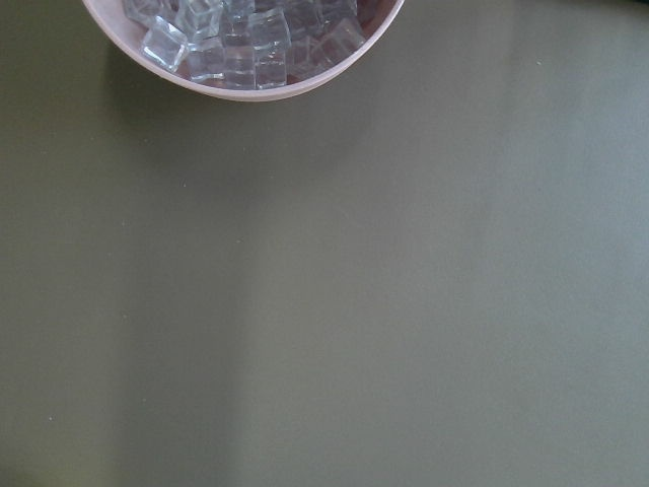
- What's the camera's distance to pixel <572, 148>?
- I'd estimate 0.36 m.
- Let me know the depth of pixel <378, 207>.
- It's roughly 0.35 m from the lens.
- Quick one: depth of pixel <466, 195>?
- About 0.35 m from the camera.
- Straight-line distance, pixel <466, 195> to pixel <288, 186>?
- 0.13 m
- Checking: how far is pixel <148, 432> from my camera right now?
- Approximately 0.35 m.
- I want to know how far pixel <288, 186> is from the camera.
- The depth is 0.35 m.
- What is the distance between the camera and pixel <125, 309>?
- Estimated at 0.35 m.
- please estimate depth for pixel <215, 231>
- Somewhere near 0.35 m.
